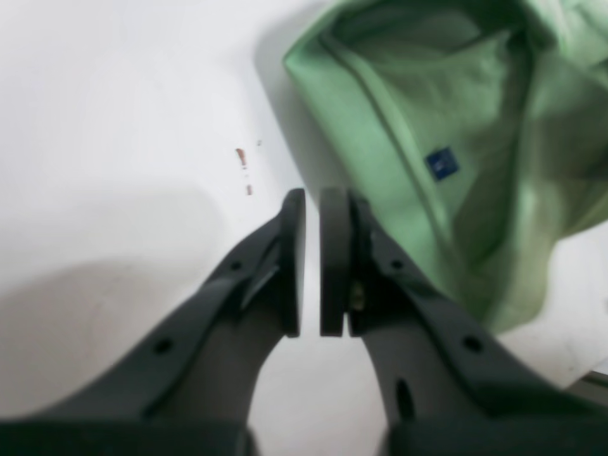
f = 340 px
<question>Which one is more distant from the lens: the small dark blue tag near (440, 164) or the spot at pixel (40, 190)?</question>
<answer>The small dark blue tag near (440, 164) is further.</answer>
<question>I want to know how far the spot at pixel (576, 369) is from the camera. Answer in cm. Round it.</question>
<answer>Roughly 21 centimeters.</answer>
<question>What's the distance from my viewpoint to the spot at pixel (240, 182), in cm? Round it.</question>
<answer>It's 17 centimeters away.</answer>
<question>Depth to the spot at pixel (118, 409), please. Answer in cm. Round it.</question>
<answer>It's roughly 5 centimeters from the lens.</answer>
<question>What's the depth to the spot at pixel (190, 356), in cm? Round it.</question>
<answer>Somewhere near 6 centimeters.</answer>
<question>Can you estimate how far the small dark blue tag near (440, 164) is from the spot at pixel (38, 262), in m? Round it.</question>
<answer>They're about 0.20 meters apart.</answer>
